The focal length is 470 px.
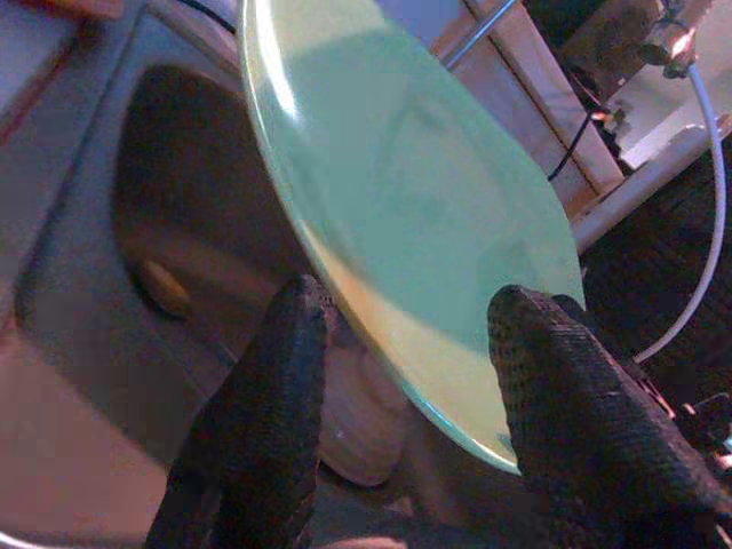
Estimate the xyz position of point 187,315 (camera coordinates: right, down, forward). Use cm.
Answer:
(-17.3, 3.6, 45.2)

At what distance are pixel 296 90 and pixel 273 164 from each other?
0.046 metres

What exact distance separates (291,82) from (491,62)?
1.552ft

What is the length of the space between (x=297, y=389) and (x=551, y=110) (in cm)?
63.3

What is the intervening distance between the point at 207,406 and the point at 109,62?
266 millimetres

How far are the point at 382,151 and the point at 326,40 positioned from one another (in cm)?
4.9

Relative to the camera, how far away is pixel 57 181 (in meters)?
0.163

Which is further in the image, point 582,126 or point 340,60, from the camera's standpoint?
point 582,126

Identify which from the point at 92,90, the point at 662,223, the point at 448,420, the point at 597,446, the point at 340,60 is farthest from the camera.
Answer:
the point at 662,223

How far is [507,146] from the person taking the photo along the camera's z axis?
0.924 ft

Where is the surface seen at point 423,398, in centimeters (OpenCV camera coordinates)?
(1.5, 3.0, 11.4)

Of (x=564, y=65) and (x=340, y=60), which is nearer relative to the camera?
(x=340, y=60)

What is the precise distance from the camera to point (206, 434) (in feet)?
0.205

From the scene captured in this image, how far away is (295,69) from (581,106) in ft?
1.856

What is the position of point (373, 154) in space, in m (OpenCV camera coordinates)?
(0.004, -0.047, 0.174)

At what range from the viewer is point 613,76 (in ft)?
1.999

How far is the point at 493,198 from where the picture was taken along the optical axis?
249 millimetres

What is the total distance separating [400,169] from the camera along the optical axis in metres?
0.188

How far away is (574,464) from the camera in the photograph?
0.204ft

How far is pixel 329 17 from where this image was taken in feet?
0.619

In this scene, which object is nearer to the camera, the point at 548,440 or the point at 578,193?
the point at 548,440

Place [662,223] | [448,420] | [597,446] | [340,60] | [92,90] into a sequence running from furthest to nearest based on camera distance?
1. [662,223]
2. [92,90]
3. [340,60]
4. [448,420]
5. [597,446]

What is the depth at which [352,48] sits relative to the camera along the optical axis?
19.6 cm
